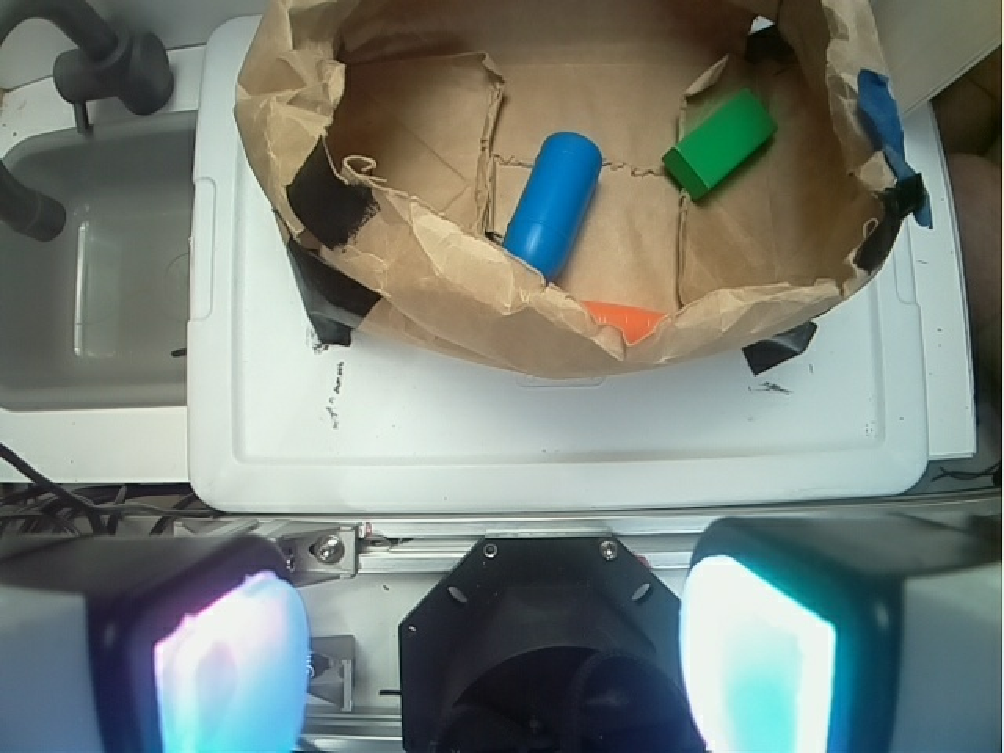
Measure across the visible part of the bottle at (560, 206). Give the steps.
Actual span ≈ 3.3 cm
Opposite edges: (523, 191), (584, 216)
Span in pixels = √((584 - 523)² + (216 - 191)²) = 66 px
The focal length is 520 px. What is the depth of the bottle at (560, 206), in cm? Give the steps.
Depth = focal length × actual span / span in pixels = 520 × 3.3 / 66 = 26.0 cm
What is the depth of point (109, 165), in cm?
30.5
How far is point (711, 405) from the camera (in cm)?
27.2
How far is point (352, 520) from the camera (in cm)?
27.4
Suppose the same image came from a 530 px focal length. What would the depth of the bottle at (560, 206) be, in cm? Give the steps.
Depth = focal length × actual span / span in pixels = 530 × 3.3 / 66 = 26.5 cm
